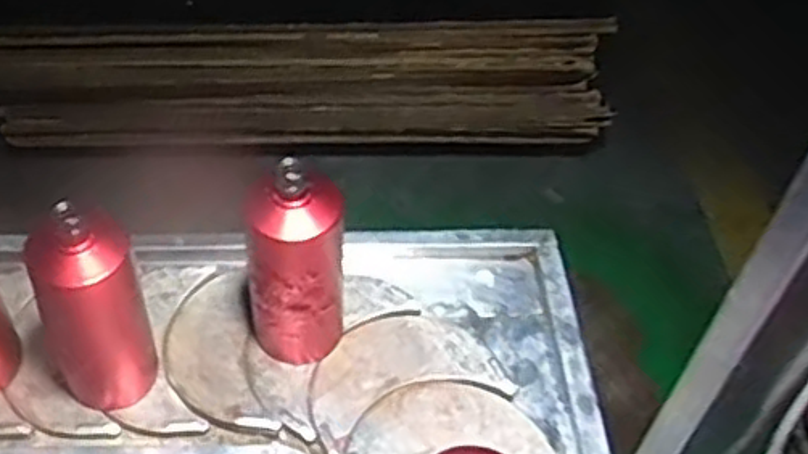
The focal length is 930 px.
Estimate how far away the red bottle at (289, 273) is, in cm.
80.6
